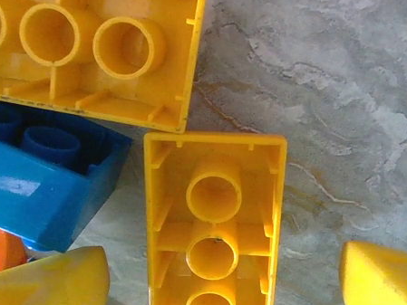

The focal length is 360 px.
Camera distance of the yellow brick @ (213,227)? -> Roughly 3.4 in.
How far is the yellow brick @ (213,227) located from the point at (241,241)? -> Roughly 0.4 in.
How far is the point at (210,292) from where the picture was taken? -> Roughly 3.7 in.
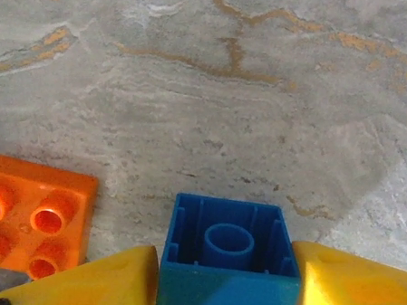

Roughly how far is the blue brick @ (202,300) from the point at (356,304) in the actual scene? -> Roughly 1.4 in.
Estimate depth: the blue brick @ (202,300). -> Roughly 3.3 in.
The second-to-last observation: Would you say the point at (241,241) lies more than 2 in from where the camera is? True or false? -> True.
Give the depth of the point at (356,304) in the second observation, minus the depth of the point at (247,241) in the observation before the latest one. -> -1.2 in.
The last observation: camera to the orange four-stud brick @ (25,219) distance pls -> Roughly 4.0 in.
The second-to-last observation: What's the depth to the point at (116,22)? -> Roughly 2.9 in.
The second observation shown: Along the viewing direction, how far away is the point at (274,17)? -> Roughly 3.4 in.
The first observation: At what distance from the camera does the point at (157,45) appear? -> Roughly 3.0 in.
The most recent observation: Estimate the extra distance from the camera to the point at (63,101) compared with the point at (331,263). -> Roughly 0.8 in.
